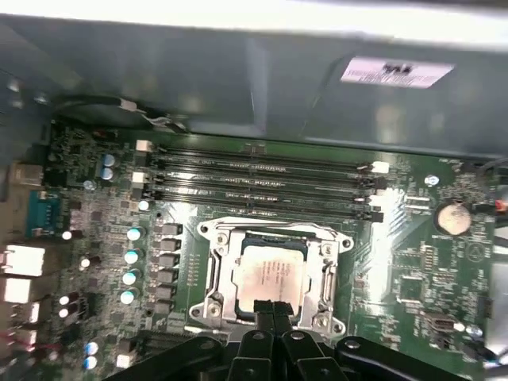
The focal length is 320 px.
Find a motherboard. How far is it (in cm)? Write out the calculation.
Pixel: (177, 229)
Opposite edges: (7, 248), (490, 271)
Span in pixels = √((490 - 7)² + (271 - 248)²) = 484 px
Real span ≈ 30.7 cm
Depth = focal length · real span / span in pixels = 320 · 30.7 / 484 = 20.3 cm
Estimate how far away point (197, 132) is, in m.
0.217
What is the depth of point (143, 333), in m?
0.210
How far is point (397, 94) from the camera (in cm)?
11.7
